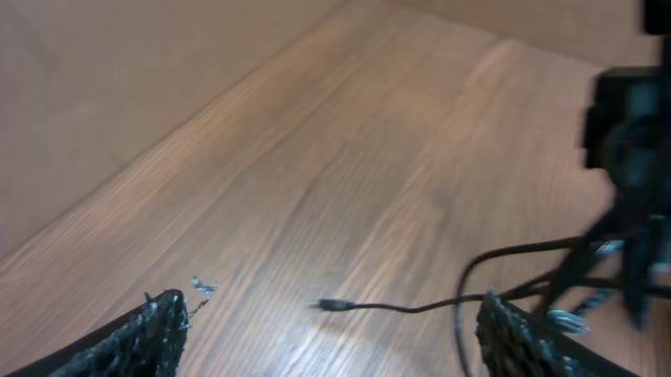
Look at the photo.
The distance from the camera to point column 410, row 48 is 0.75 meters.
The real-world distance between point column 364, row 96 and point column 515, row 348 is approximately 0.60 meters.
The depth of point column 579, row 152 is 0.57 meters.
The distance from the camera to point column 515, row 348 is 0.08 meters.
Behind point column 213, row 349, at a greater camera distance, sits point column 259, row 234, by 0.09 meters.
The depth of point column 389, row 253 is 0.45 meters.
A straight line from point column 213, row 349 to point column 410, row 48 would be 0.68 meters long.
